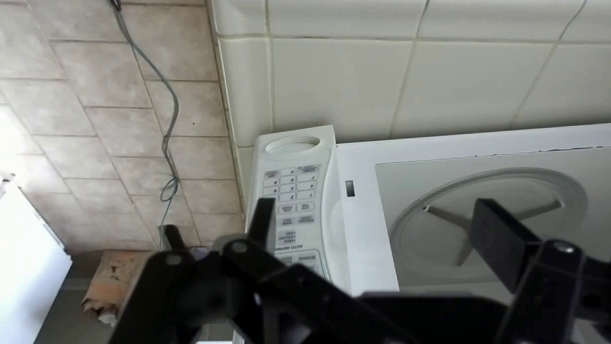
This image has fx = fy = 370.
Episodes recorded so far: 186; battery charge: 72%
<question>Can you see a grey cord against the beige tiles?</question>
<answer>Yes, there is one.</answer>
<question>distance camera the oval button @ x=292, y=143</question>
<answer>Around 43.8 cm</answer>
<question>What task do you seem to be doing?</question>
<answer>You seem to be working at a microwave, perhaps opening or closing it or using its inside.</answer>
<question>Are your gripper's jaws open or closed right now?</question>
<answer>They are open.</answer>
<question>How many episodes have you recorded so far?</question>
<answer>You have recorded 186 episodes so far.</answer>
